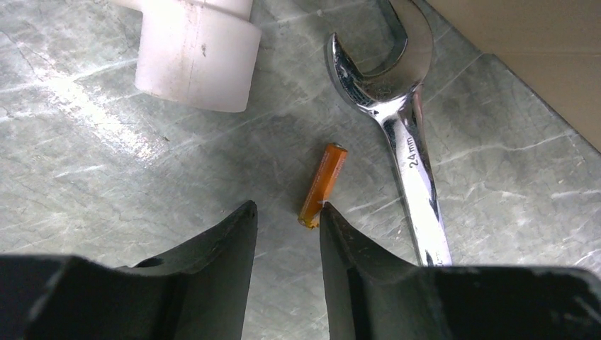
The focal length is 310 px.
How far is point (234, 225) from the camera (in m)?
0.109
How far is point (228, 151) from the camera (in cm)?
14.0
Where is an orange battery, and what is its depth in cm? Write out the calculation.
Position in the image: (334, 155)
Edge pixels: (306, 227), (339, 145)
Size in pixels = sqrt((339 - 306)^2 + (227 - 145)^2) = 88 px
Real size ≈ 4.4 cm
Distance from the camera = focal length * real size / size in pixels = 310 * 4.4 / 88 = 15.5 cm
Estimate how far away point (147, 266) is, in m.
0.073
